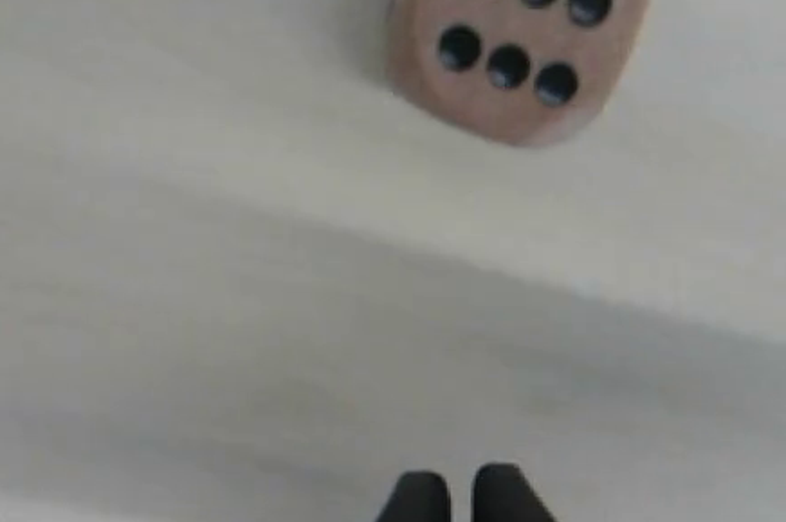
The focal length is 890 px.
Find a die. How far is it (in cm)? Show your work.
Location: (512, 26)
Edges: (388, 38), (635, 38)
Apparent span = 635 - 388 = 247 px
Physical span ~ 3.0 cm
Distance from the camera = focal length * physical span / apparent span = 890 * 3.0 / 247 = 10.8 cm
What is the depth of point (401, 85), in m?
0.112
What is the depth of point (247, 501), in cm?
16.6
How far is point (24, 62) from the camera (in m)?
0.130
